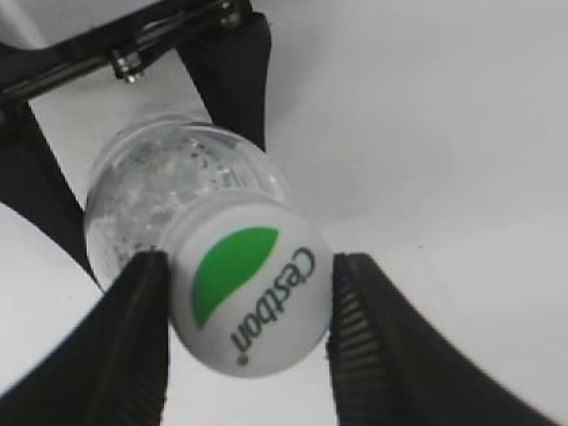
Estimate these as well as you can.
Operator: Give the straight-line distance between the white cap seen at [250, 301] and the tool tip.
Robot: Approximately 13 mm.
